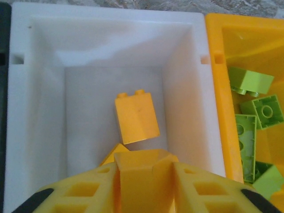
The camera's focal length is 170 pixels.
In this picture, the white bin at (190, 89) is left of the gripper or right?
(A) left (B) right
B
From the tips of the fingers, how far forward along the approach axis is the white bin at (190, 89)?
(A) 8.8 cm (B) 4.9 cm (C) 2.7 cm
B
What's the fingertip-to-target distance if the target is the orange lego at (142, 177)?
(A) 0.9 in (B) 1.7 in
A
